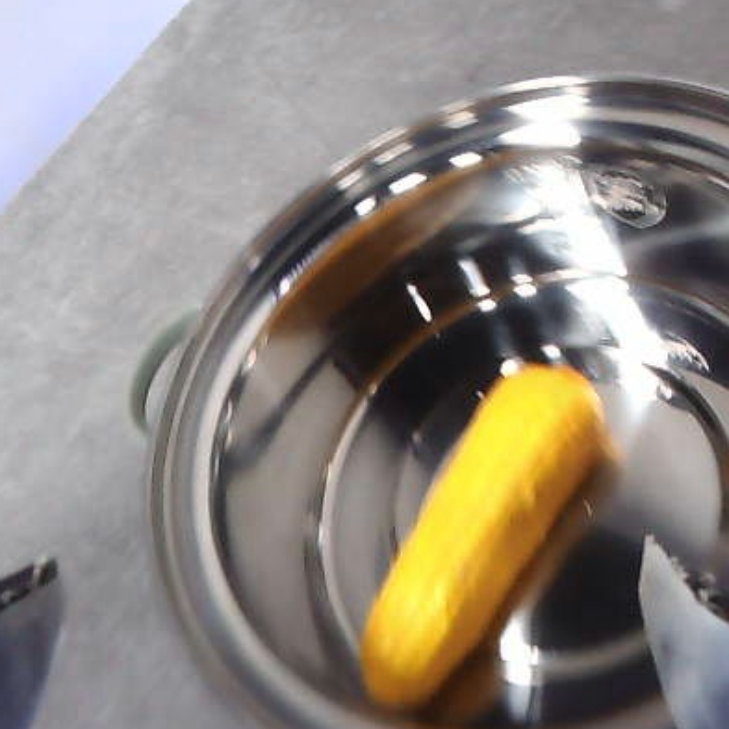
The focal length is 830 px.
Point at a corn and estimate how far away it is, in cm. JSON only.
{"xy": [485, 531], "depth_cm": 27.8}
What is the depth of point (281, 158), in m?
0.57
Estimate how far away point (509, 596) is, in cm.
29.9
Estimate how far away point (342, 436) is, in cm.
34.1
